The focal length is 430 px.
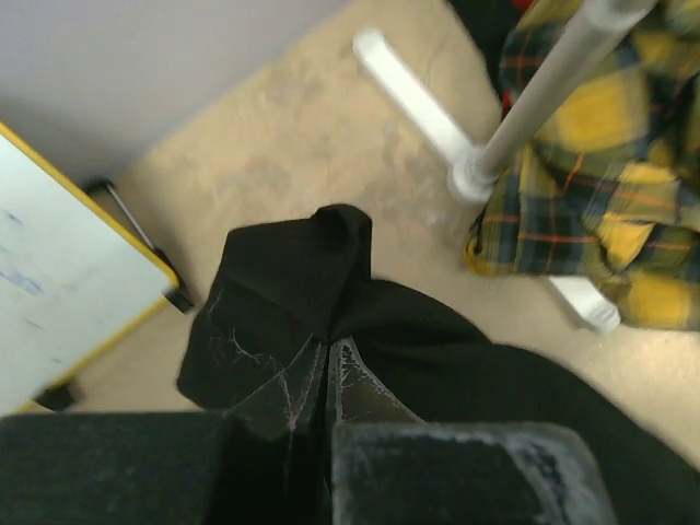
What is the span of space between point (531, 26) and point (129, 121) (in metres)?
0.368

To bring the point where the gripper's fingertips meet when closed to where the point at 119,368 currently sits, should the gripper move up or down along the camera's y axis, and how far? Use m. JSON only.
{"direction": "down", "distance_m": 0.075}

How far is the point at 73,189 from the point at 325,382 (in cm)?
32.2

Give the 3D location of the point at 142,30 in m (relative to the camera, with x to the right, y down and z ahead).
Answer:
(-0.167, -0.186, 0.330)

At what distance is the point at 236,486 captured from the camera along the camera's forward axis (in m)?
0.039

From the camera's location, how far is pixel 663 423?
1.320 feet

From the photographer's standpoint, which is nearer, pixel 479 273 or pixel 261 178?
pixel 479 273

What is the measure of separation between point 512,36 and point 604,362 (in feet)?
1.028

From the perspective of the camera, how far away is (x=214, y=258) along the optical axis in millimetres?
427

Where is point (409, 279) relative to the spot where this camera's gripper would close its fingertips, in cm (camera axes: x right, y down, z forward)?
(6.2, -1.2, 27.4)

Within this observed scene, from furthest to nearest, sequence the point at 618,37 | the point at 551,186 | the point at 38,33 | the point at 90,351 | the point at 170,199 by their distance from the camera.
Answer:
the point at 170,199, the point at 90,351, the point at 551,186, the point at 38,33, the point at 618,37

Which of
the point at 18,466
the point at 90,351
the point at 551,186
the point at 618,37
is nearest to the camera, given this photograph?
the point at 18,466

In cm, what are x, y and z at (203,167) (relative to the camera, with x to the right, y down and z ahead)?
(-15.7, -10.2, 43.9)

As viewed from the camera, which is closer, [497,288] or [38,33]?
[38,33]

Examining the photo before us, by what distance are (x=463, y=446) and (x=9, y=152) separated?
0.377m

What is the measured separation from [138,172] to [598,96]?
0.441 m

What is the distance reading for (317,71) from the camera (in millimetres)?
449

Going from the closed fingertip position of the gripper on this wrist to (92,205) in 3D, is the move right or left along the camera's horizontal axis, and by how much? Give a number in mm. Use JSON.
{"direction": "left", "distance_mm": 201}

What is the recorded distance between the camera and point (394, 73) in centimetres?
42.7

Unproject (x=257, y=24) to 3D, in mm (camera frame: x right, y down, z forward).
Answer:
(-94, -231, 403)

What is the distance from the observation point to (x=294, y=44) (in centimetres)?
45.4

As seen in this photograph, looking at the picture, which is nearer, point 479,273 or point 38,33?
point 38,33

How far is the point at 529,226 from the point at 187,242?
325mm

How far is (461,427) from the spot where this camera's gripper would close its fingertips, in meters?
0.116

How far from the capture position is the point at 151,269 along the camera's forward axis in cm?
37.7

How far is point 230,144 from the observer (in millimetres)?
441

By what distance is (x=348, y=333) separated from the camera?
0.137 m
